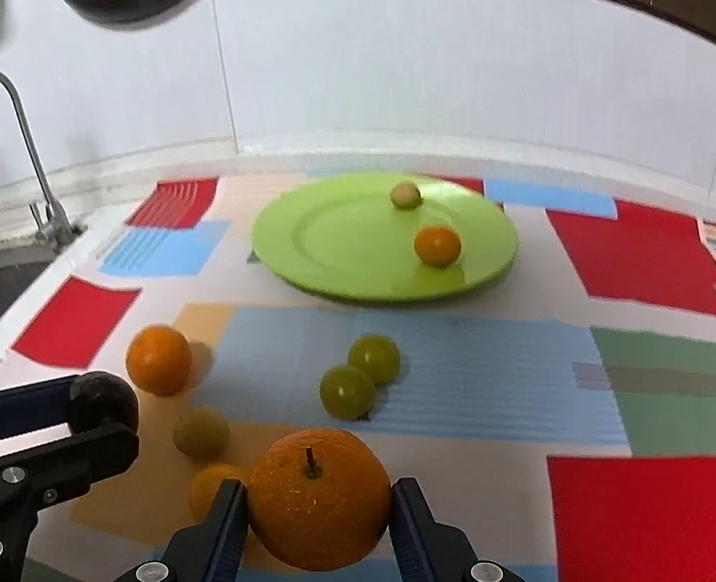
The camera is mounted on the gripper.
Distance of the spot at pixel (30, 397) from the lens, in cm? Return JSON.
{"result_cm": 11.9}
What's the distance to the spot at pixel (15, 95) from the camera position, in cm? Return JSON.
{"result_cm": 34.0}
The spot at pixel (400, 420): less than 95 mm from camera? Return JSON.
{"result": false}
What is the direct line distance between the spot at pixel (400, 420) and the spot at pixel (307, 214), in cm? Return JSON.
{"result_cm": 23.5}
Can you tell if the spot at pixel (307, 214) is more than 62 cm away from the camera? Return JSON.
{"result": false}
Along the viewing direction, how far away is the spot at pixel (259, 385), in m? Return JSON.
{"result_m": 0.241}
